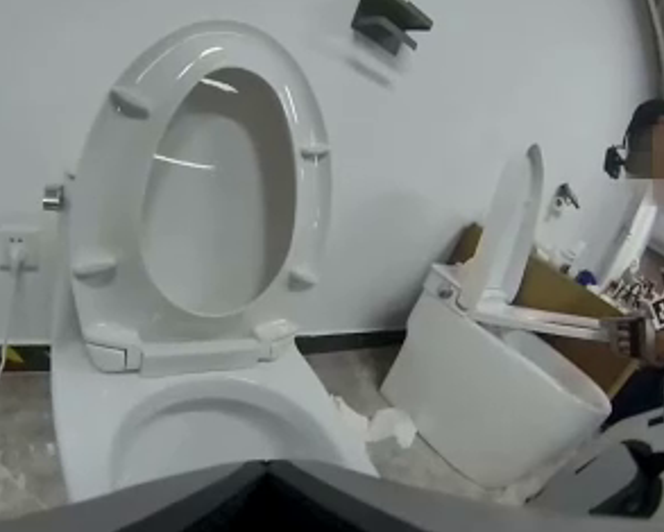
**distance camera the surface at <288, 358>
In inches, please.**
21.0 inches

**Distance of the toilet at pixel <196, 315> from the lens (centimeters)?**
39.1 centimeters

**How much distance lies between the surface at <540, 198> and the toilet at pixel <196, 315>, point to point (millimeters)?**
1180 millimeters

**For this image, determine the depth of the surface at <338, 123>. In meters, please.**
0.838 meters

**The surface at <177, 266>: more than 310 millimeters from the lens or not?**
Yes

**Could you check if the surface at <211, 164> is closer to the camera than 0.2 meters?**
No

